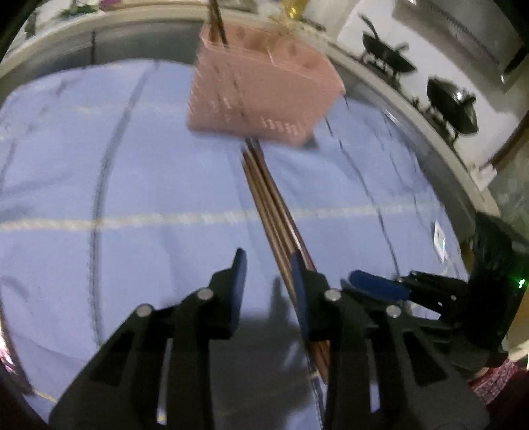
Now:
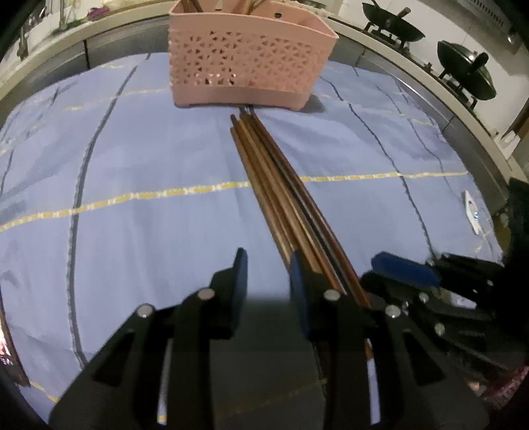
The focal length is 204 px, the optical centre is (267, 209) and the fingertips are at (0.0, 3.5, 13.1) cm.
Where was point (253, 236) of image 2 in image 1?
[260, 258]
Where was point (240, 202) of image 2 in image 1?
[250, 230]
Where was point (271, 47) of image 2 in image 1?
[282, 88]
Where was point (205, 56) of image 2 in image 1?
[225, 89]
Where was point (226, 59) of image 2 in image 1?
[242, 95]
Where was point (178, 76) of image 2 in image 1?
[197, 104]
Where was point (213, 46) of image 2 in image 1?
[233, 81]
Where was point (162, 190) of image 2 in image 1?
[181, 212]
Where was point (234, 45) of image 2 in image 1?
[251, 82]
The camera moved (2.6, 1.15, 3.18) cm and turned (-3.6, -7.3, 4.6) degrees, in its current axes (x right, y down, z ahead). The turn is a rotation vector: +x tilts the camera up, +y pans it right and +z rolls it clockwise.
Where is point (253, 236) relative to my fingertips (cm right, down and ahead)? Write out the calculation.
Match in image 1: (260, 258)
Lens distortion: small
Corrected for the turn = (260, 258) rotated by (3.6, 7.3, -4.6) degrees = (289, 244)
Disparity in x = 289 - 253 = 36 px
Pixels from centre = 289 - 267 = 22 px
Depth = (focal length × move right - pixels from centre × move ahead) / disparity = (204 × 2.6 - 22 × 3.18) / 36 = (530.4 - 69.96) / 36 = 460.44 / 36 = 12.8 cm
Right of the camera = (x - centre x) × depth / focal length = (253 - 267) × 12.8 / 204 = -0.9 cm
Down from the camera = (y - centre y) × depth / focal length = (236 - 209) × 12.8 / 204 = 1.7 cm
Offset = (right, down, depth) - fingertips = (-0.9, 1.7, 12.8) - (0.0, 3.5, 13.1) = (-0.9, -1.8, -0.3) cm
Would the fingertips close on that exact spot? maybe
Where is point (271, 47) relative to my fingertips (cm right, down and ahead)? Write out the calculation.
Match in image 1: (282, 88)
Lens distortion: large, but it mostly cancels out here
Corrected for the turn = (282, 88) rotated by (3.6, 7.3, -4.6) degrees = (299, 66)
Disparity in x = 299 - 271 = 28 px
Pixels from centre = 299 - 267 = 32 px
Depth = (focal length × move right - pixels from centre × move ahead) / disparity = (204 × 2.6 - 32 × 3.18) / 28 = (530.4 - 101.76) / 28 = 428.64 / 28 = 15.3 cm
Right of the camera ≈ 0.4 cm
Down from the camera ≈ -15.8 cm
Offset = (right, down, depth) - fingertips = (0.4, -15.8, 15.3) - (0.0, 3.5, 13.1) = (0.4, -19.3, 2.2) cm
Would the fingertips close on that exact spot? no
